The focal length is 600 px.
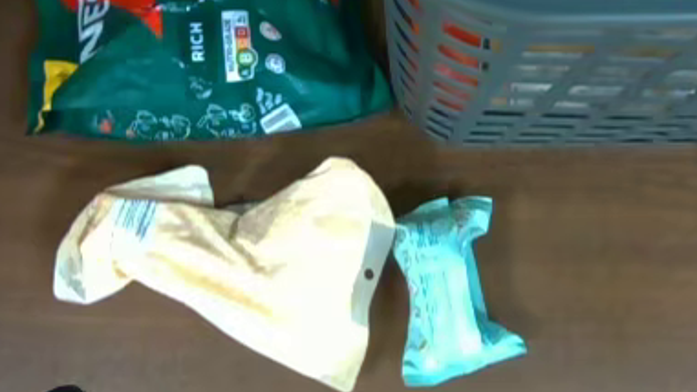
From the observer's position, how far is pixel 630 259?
0.417 m

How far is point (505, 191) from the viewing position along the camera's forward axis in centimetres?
43.0

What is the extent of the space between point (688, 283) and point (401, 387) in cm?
22.6

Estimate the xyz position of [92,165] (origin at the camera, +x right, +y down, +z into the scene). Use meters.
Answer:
(-0.177, -0.021, 0.441)

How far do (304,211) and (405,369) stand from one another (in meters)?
0.121

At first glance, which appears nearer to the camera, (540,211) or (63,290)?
(63,290)

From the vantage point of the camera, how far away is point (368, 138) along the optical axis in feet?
1.448

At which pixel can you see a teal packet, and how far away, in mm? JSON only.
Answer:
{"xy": [447, 290], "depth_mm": 370}

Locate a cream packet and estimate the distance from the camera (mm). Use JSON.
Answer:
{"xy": [257, 270], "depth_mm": 391}

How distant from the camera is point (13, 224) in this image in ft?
1.420

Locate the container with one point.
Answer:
(657, 61)

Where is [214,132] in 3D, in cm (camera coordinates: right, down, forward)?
(-8.8, -4.2, 41.5)

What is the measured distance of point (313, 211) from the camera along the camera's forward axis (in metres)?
0.392

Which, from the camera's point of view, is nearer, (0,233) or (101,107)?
(101,107)

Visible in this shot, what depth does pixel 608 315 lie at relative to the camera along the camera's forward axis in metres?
0.409

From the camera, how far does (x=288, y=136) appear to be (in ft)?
1.452

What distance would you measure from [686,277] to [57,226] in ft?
1.479

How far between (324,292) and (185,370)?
10.9 centimetres

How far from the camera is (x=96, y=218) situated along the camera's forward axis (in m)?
0.393
